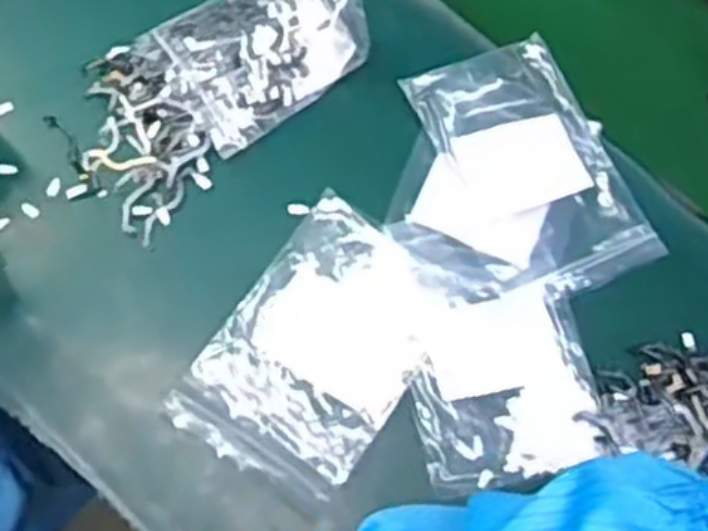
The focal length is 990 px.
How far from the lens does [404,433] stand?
0.51m

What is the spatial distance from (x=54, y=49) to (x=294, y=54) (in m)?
0.14

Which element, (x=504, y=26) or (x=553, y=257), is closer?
(x=553, y=257)

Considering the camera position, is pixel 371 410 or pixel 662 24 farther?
pixel 662 24

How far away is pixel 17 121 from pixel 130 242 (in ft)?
0.33

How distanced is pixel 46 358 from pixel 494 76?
0.979ft

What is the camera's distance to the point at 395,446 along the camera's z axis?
509 millimetres

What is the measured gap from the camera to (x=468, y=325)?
1.760 ft

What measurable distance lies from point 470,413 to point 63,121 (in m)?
0.28

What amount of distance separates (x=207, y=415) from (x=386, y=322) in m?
0.11

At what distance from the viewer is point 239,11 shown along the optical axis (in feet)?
1.91

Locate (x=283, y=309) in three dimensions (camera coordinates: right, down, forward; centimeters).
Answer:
(-3.8, 2.4, 53.2)

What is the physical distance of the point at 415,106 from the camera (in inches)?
22.66

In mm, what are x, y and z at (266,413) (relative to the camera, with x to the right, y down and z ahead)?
(-45, 76, 509)

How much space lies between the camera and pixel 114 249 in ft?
1.77

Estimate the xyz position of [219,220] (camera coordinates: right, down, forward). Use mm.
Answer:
(-75, -25, 551)

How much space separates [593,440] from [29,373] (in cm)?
29.6

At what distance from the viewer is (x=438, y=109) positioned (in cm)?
57.6

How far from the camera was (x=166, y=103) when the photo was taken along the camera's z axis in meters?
0.56

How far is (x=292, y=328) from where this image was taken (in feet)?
1.74

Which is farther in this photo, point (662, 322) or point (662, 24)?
point (662, 24)
